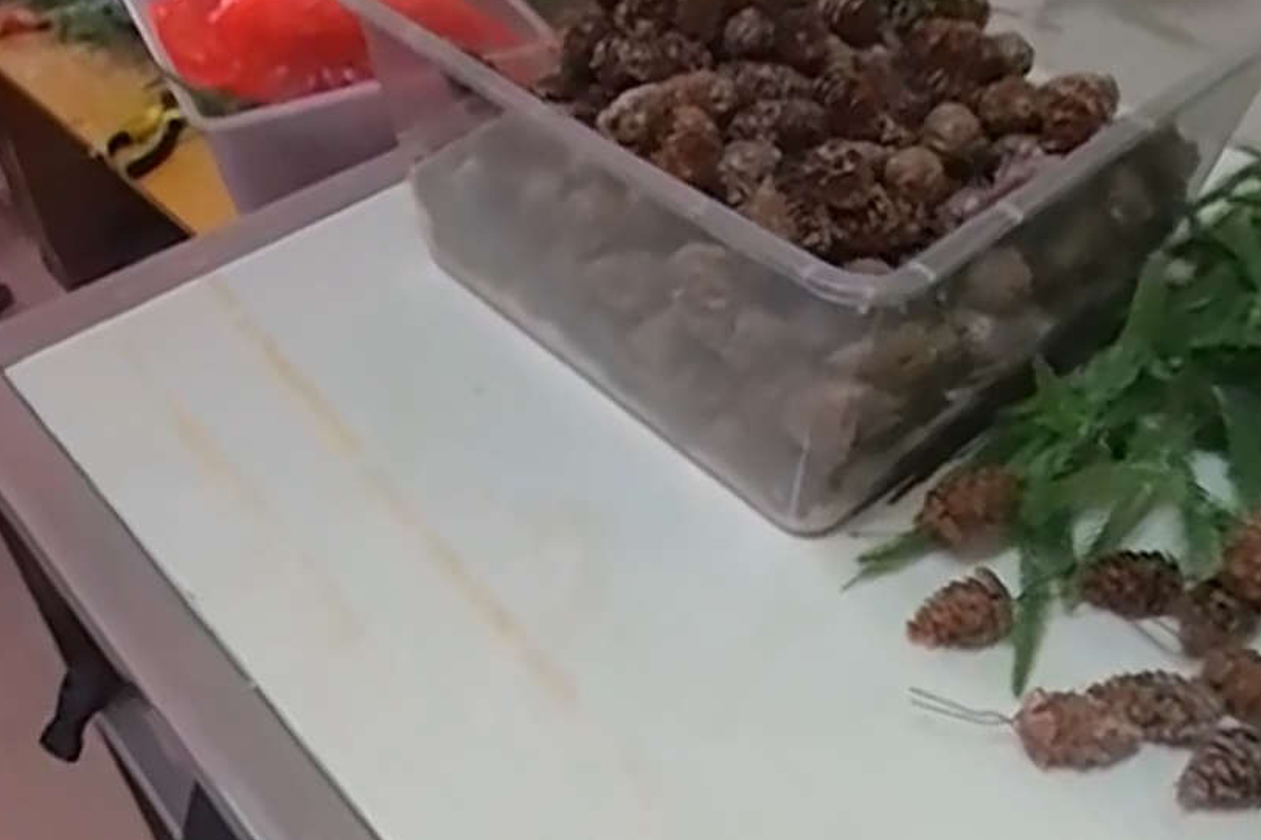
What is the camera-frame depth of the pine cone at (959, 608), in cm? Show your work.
Opposite edges: (906, 622), (1013, 622)
Actual size parallel to the image plane ≈ 3.7 cm
Size in the image = 1013 − 906 = 107 px
Focal length ≈ 1230 px
Depth = focal length × actual size / size in the image = 1230 × 3.7 / 107 = 42.5 cm
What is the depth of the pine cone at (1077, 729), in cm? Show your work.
Opposite edges: (1013, 728), (1139, 731)
Actual size parallel to the image plane ≈ 4.1 cm
Size in the image = √((1139 − 1013)² + (731 − 728)²) = 126 px
Depth = focal length × actual size / size in the image = 1230 × 4.1 / 126 = 40.0 cm
